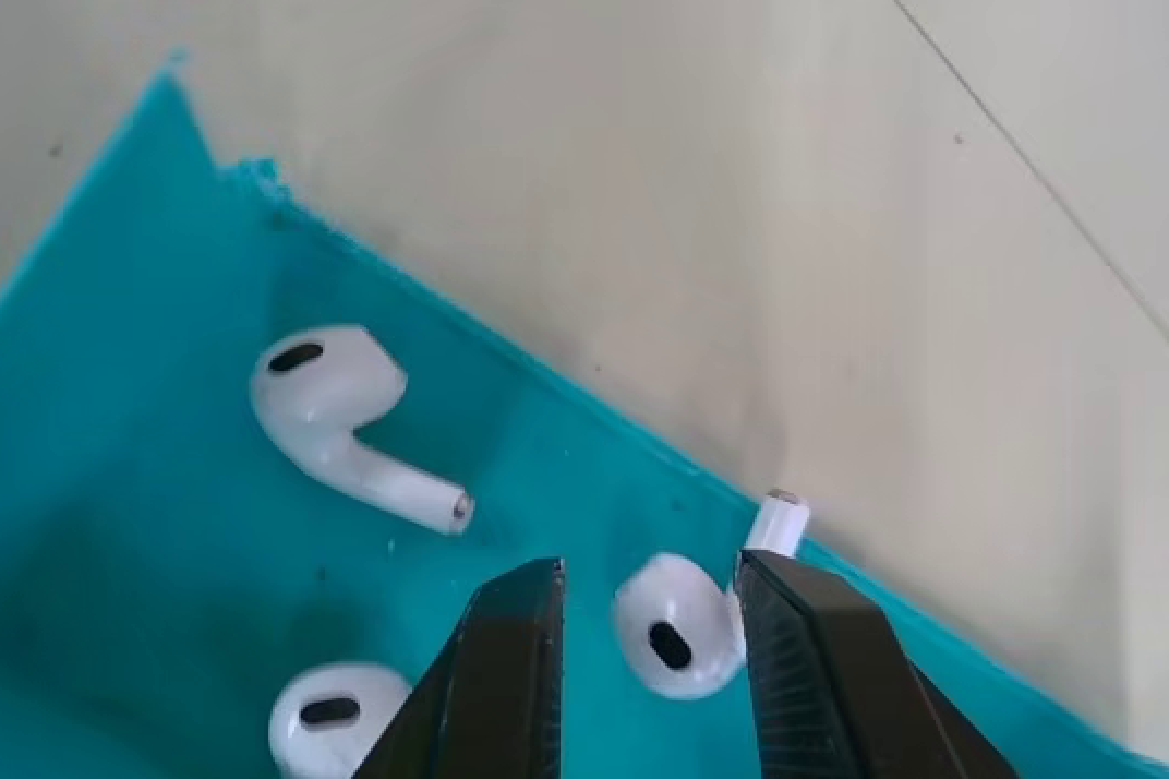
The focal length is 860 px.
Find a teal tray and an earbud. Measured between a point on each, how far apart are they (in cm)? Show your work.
Teal tray: pixel (129, 749), depth: about 11.3 cm
Earbud: pixel (323, 380), depth: about 10.8 cm
Difference in the image plane: about 5.6 cm
Depth difference = 11.3 - 10.8 = 0.5 cm
Total distance = sqrt(difference in the image plane^2 + depth difference^2) = sqrt(5.6^2 + 0.5^2) = 5.6 cm
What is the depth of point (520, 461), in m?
0.128
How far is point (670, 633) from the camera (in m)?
0.115
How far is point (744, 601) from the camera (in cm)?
10.4
